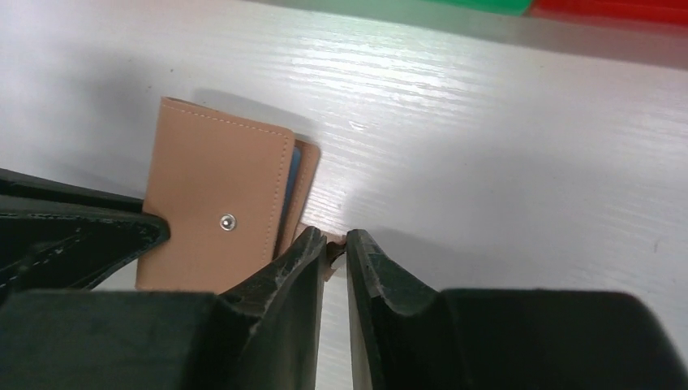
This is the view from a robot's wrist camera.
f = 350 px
**what depth is pixel [406, 280] at
Round it. Write numbers in words.**
nine centimetres

**In this picture, how far from the camera is pixel [585, 46]? Round it. Write numbers in words.**
fourteen centimetres

**Would you say pixel [616, 41] or pixel [595, 374] is farther from the camera?**
pixel [616, 41]

**Give me the range from the camera to pixel [167, 137]. Round it. Write numbers in words.**
seventeen centimetres

**How far is pixel [27, 192] from me, looking through this camera? Round it. Write numbers in words.**
fifteen centimetres

**Estimate depth: pixel [638, 117]. Round it. Write numbers in words.**
fourteen centimetres

**What distance separates pixel [638, 117] from pixel [406, 280]? Round it. Write numbers in words.**
twelve centimetres

